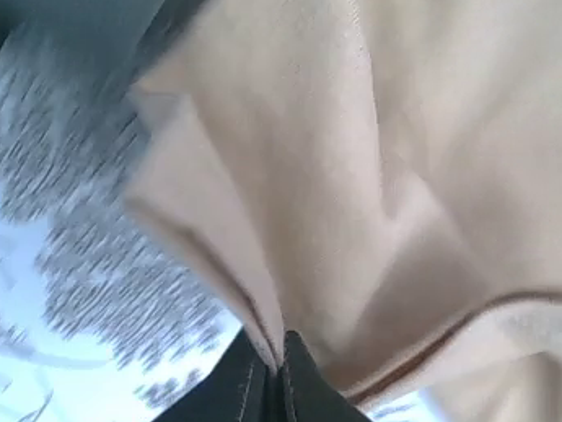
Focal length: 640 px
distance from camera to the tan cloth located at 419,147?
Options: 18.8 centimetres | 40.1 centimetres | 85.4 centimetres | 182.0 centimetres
18.8 centimetres
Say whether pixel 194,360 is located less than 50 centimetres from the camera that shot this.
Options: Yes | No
Yes
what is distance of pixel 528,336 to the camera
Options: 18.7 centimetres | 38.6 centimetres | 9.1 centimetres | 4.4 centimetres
18.7 centimetres
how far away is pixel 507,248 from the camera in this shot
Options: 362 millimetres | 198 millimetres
198 millimetres
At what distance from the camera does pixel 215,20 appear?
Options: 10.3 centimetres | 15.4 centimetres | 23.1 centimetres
15.4 centimetres
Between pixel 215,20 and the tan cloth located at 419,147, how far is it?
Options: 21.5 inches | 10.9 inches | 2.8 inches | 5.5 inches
2.8 inches
